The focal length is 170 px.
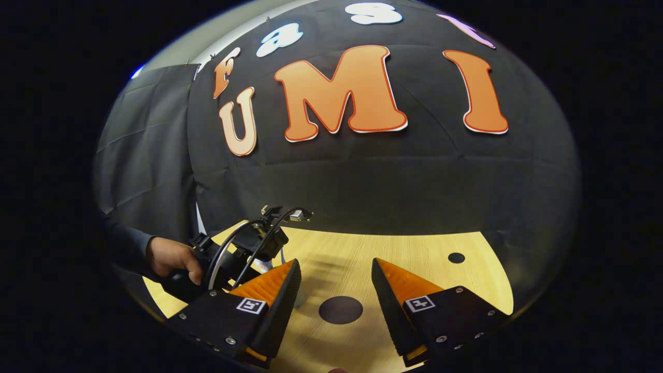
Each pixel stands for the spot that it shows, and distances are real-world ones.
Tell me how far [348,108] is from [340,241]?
1.494 ft

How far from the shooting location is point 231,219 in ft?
2.409

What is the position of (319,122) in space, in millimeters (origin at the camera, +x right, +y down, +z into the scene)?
(-35, -215, 419)

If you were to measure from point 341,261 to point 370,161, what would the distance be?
32.1cm

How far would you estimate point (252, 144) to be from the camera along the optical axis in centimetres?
54.7

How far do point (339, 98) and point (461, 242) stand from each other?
58.3 cm

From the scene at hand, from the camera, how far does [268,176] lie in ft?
1.916

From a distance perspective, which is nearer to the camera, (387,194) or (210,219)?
(387,194)

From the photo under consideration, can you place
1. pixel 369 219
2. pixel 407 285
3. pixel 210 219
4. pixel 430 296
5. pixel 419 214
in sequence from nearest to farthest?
pixel 430 296 < pixel 407 285 < pixel 419 214 < pixel 369 219 < pixel 210 219

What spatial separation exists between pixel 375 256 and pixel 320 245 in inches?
7.35

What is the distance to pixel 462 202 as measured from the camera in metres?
0.364

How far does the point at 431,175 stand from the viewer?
0.374 meters

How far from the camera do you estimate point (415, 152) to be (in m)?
0.365

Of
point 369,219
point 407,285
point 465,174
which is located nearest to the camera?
point 407,285

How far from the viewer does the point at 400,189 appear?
1.398ft

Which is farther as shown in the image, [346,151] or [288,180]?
[288,180]

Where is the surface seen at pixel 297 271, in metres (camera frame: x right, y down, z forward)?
(-0.032, 0.082, 0.134)

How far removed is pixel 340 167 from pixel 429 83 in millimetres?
360

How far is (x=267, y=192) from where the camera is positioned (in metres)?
0.625

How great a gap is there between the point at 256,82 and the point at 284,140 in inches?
11.64

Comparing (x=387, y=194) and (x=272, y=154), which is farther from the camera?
(x=272, y=154)

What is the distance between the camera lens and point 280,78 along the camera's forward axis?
0.393m

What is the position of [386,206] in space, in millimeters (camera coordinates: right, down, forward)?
(156, 49, 466)
